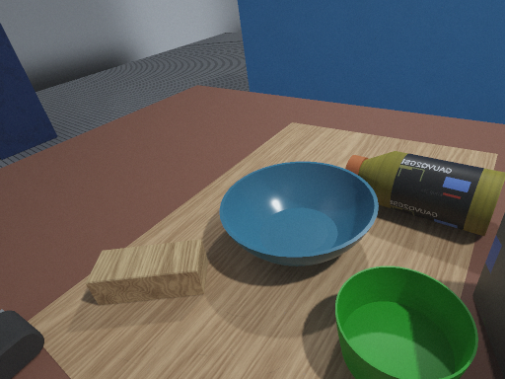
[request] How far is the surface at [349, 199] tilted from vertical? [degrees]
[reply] 37
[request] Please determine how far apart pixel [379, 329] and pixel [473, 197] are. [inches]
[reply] 5.0
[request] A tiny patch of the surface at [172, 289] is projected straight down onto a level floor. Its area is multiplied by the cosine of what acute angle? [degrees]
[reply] 90
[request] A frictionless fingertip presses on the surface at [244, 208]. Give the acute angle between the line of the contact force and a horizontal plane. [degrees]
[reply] 38
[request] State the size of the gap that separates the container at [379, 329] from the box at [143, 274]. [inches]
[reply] 4.0
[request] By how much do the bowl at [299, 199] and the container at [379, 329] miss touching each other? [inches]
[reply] 0.8
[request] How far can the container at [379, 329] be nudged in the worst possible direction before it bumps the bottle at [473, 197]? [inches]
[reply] 3.2
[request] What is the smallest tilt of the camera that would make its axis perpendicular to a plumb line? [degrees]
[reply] 34
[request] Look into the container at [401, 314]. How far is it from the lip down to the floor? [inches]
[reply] 1.2
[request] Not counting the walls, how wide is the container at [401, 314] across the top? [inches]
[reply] 2.8
